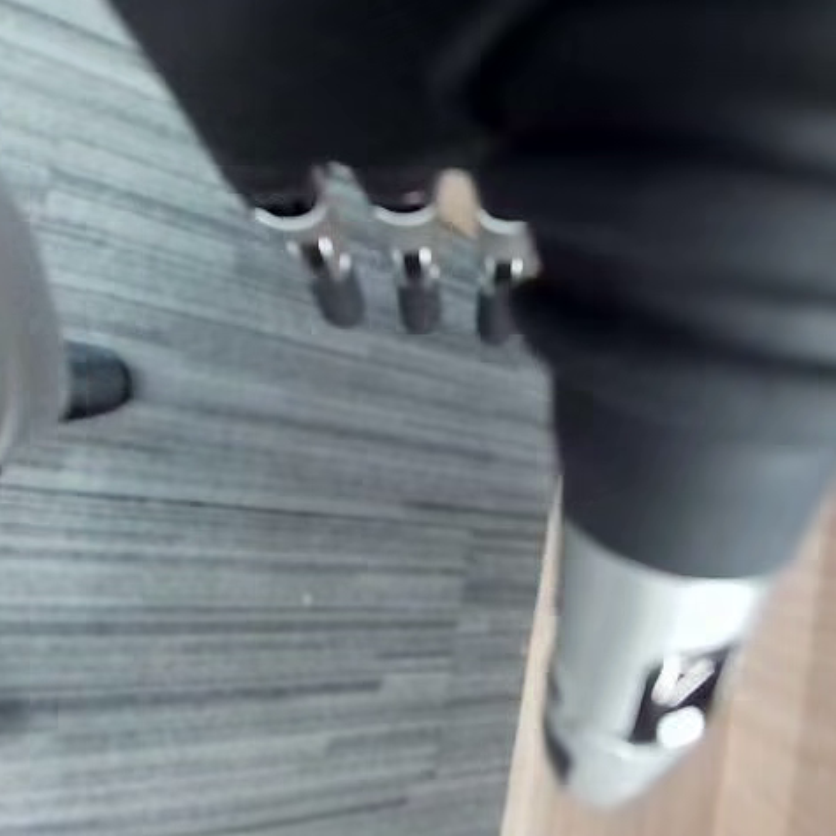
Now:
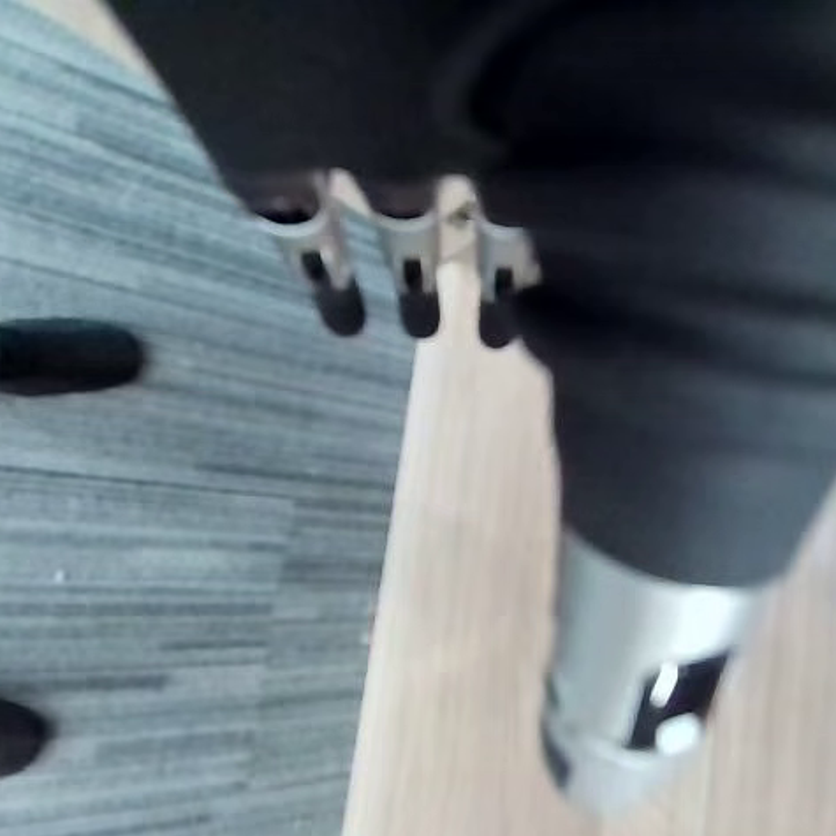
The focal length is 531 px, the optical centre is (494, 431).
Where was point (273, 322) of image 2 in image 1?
[460, 376]
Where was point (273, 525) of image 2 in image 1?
[457, 553]
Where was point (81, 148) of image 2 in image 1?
hidden
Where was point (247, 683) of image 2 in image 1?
[437, 687]
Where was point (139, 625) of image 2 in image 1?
[360, 639]
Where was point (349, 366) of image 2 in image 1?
[513, 413]
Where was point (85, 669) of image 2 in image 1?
[321, 676]
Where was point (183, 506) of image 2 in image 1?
[393, 537]
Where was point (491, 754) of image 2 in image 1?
[701, 766]
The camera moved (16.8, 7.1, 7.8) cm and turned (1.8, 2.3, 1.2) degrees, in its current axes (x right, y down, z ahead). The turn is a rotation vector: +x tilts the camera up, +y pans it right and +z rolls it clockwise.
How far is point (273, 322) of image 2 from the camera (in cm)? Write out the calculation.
In image 1: (460, 376)
Lens distortion: small
With the camera's turn undone = (460, 376) rotated by (-1.8, -2.3, -1.2) degrees = (438, 394)
Parallax in x = 438 - 273 = 165 px
Pixels from centre = 438 - 494 = -56 px
Depth = (focal length · move right - pixels from centre · move ahead) / parallax = (531 · 16.8 - (-56) · 7.8) / 165 = (8920.8 - (-436.8)) / 165 = 9357.6 / 165 = 56.7 cm
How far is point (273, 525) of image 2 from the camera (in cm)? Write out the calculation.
In image 1: (457, 553)
Lens distortion: small
With the camera's turn undone = (457, 553) rotated by (-1.8, -2.3, -1.2) degrees = (438, 572)
Parallax in x = 438 - 273 = 165 px
Pixels from centre = 438 - 494 = -56 px
Depth = (focal length · move right - pixels from centre · move ahead) / parallax = (531 · 16.8 - (-56) · 7.8) / 165 = (8920.8 - (-436.8)) / 165 = 9357.6 / 165 = 56.7 cm
